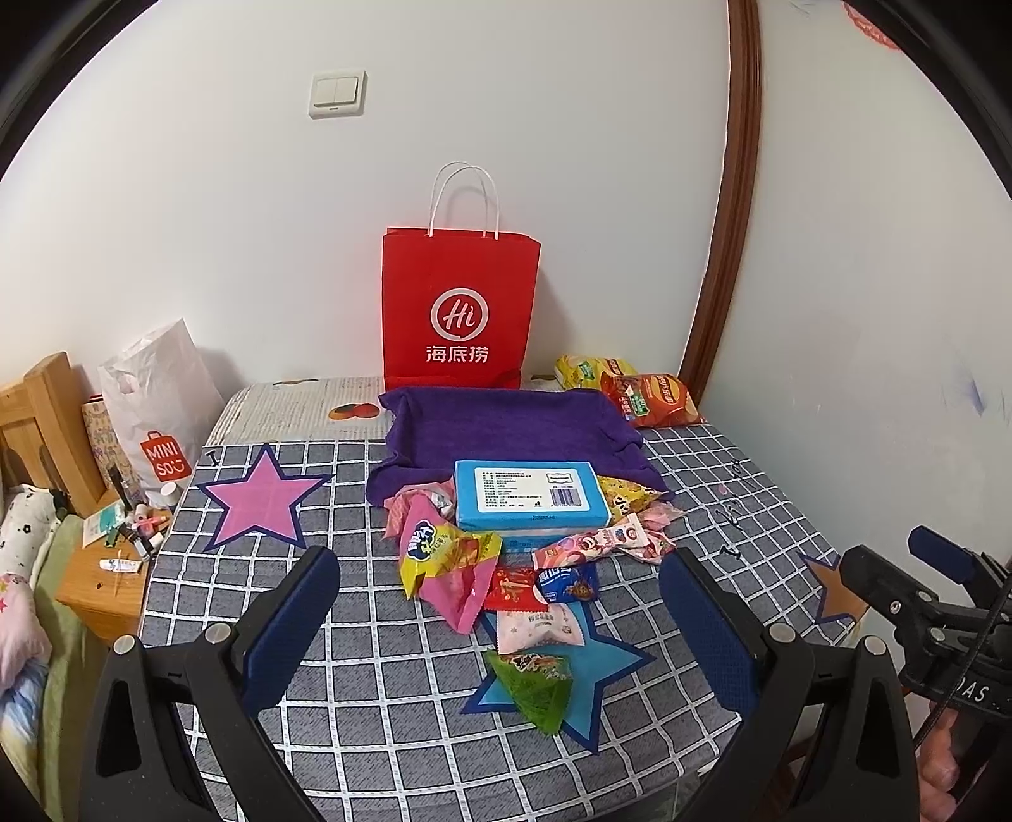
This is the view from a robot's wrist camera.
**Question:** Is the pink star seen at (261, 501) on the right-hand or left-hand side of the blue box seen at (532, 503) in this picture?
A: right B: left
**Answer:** B: left

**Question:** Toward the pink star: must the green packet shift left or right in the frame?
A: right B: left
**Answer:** B: left

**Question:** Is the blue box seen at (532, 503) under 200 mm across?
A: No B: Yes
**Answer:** B: Yes

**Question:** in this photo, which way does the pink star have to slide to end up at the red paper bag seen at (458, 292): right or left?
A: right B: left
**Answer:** A: right

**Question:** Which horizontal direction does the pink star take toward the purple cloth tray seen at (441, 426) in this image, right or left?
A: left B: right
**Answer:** B: right

